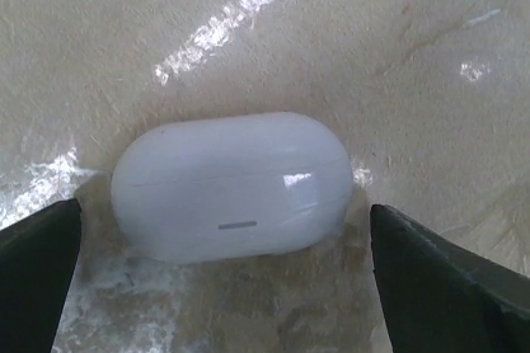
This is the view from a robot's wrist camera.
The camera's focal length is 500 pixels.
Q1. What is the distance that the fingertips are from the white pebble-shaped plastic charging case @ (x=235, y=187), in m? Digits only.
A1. 0.021

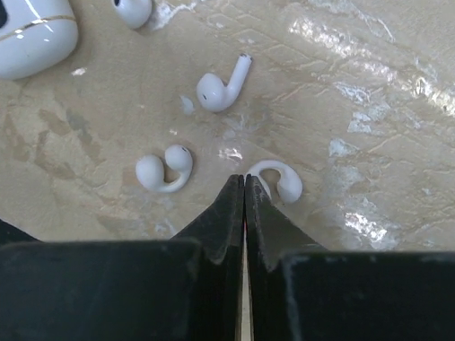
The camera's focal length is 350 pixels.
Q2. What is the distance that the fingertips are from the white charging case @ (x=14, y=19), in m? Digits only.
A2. 0.125

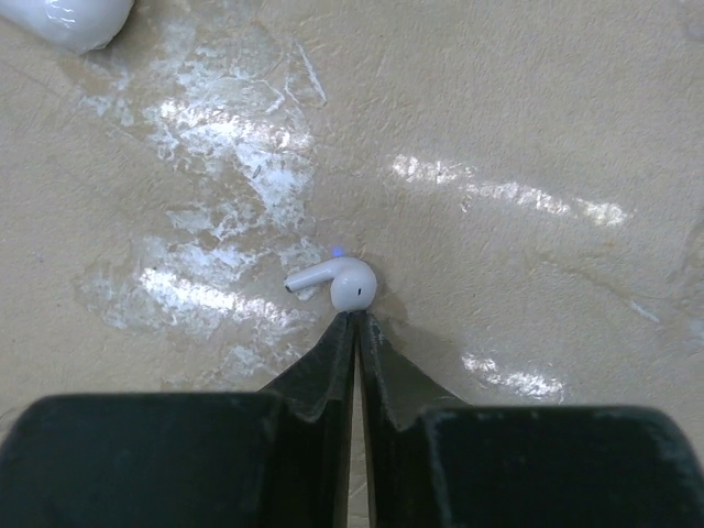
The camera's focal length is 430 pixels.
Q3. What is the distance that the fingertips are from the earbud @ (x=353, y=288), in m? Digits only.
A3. 0.013

